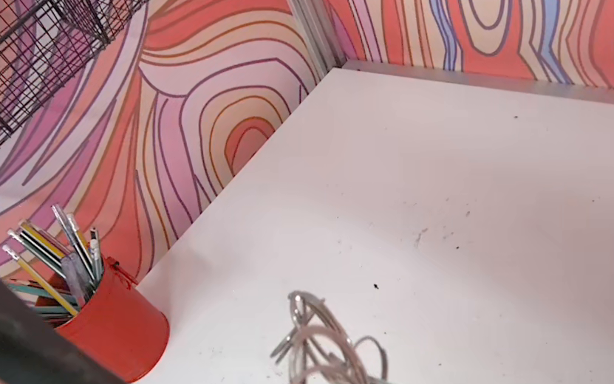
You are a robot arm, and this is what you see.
Say the depth of the spot at (463,277). (in metres) Answer in JSON.
=> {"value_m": 0.457}
Need depth of the spot at (465,115) from the camera. (in metres) Answer in JSON.
=> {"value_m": 0.605}
What's the distance between the spot at (79,204) and the spot at (34,319)? (in metres) Answer in JSON.
=> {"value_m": 0.590}
Depth estimate for the spot at (307,199), please. (in metres) Answer in JSON.
=> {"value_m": 0.623}
Which is closest to the camera between the spot at (34,319) and the spot at (388,228)? Answer in JSON.
=> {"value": "spot at (34,319)"}
